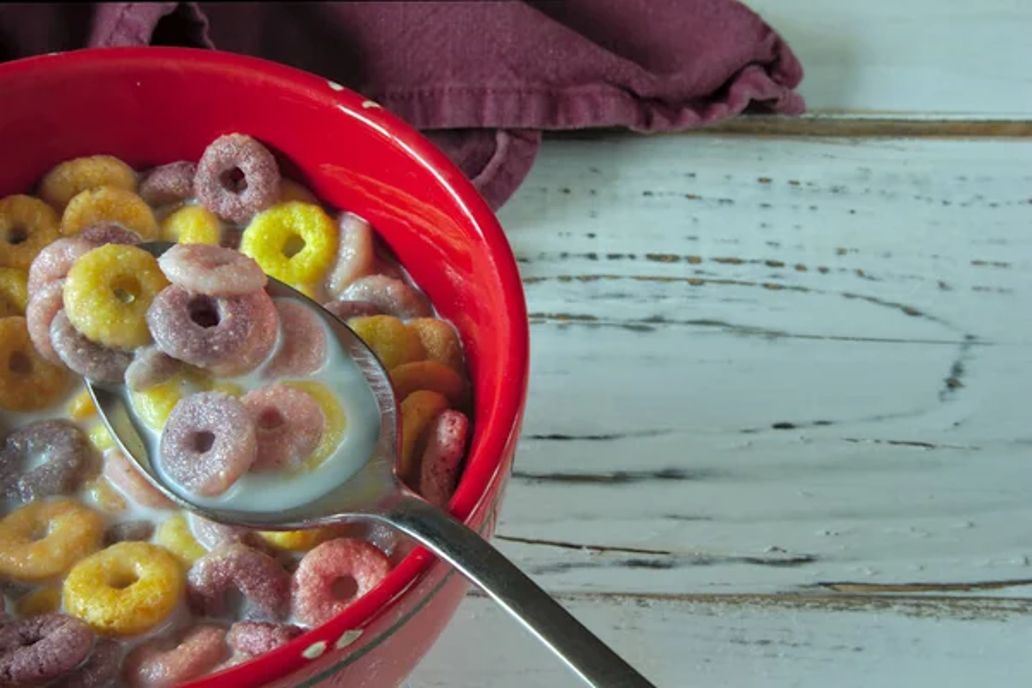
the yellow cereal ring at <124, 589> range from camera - 0.23 m
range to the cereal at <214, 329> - 0.24 m
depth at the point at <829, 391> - 0.29 m
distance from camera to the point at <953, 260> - 0.31 m
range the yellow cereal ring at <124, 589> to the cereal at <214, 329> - 0.04 m
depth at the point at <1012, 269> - 0.31 m
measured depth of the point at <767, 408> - 0.29 m
